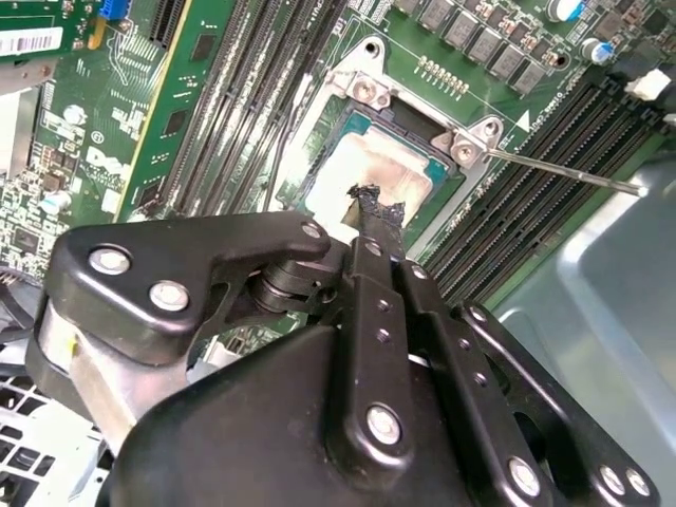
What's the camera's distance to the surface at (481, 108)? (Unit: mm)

162 mm.

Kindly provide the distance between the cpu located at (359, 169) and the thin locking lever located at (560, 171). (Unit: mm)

73 mm.

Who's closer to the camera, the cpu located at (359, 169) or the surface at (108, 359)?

The surface at (108, 359).

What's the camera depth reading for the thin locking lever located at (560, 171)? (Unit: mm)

126 mm.

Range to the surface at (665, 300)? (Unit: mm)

141 mm.

